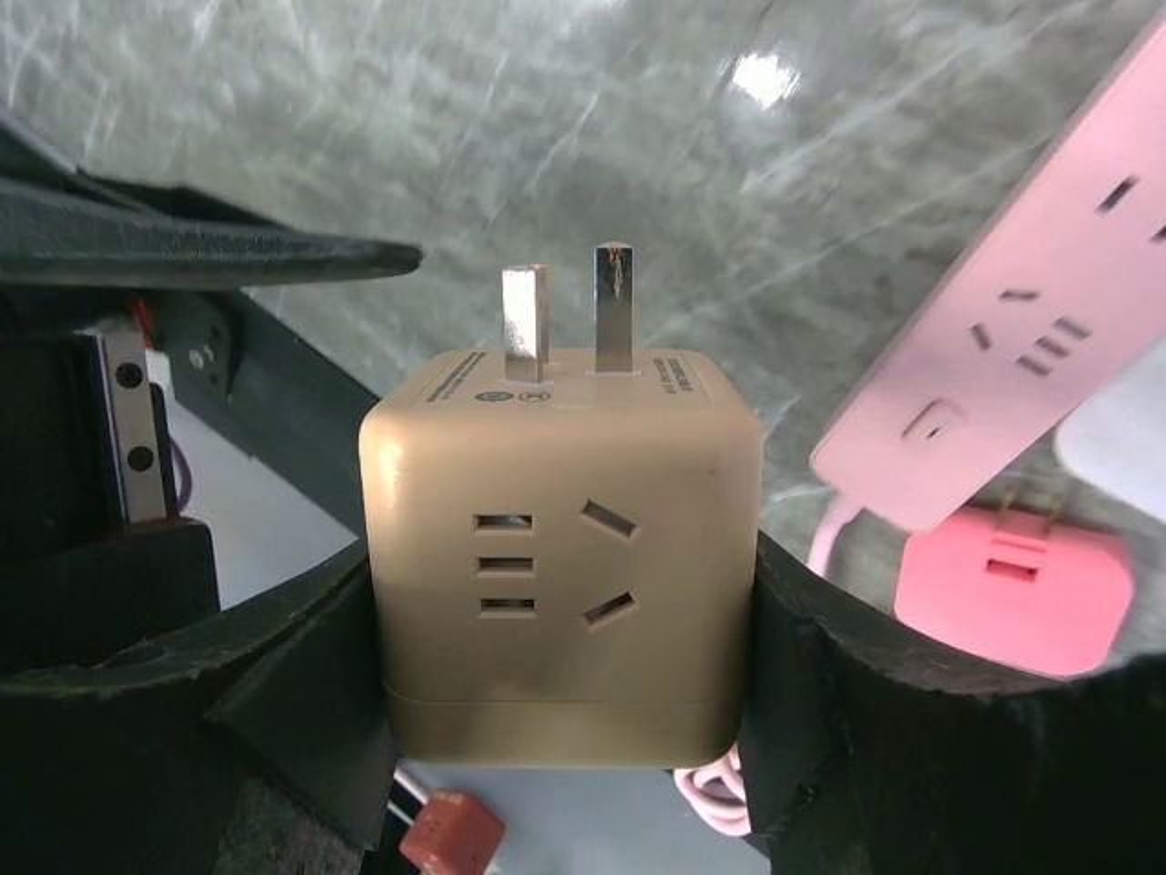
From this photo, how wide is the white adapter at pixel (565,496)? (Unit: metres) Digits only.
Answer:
0.055
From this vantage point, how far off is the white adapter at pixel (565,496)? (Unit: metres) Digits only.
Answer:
0.097
